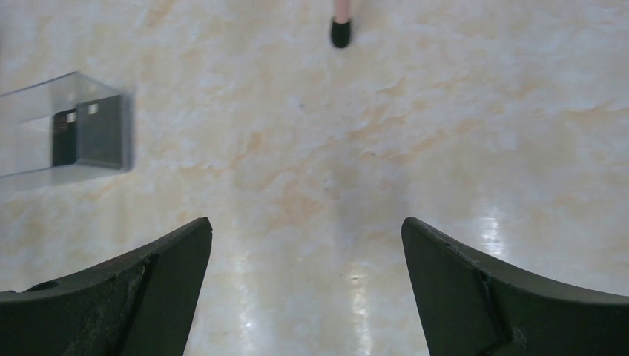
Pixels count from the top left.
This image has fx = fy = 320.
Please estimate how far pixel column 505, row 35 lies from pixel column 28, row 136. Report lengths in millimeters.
565 mm
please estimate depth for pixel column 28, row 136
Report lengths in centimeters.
42.2 cm
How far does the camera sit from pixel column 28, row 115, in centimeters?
41.2 cm
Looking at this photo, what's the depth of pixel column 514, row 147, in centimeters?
25.0 cm
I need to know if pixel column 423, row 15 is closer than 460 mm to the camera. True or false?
true
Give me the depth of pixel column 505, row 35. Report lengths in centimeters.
26.0 cm
